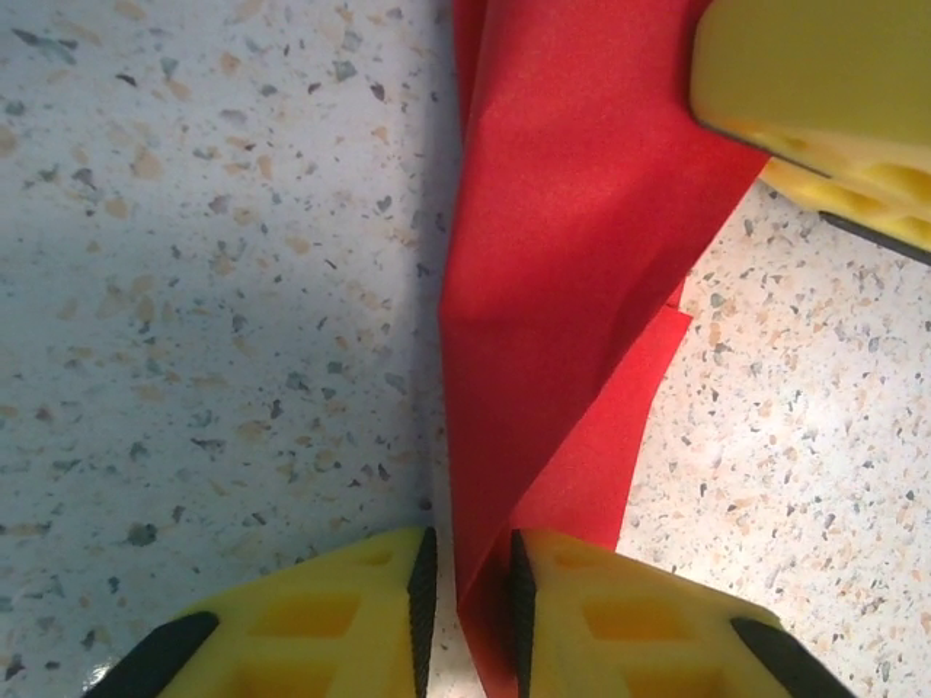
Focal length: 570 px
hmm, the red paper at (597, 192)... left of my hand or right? right
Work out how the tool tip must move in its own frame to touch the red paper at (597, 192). 1.8 cm to the right, 5.5 cm up, 1.9 cm forward
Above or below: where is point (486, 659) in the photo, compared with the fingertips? below
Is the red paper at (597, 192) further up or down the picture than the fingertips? up
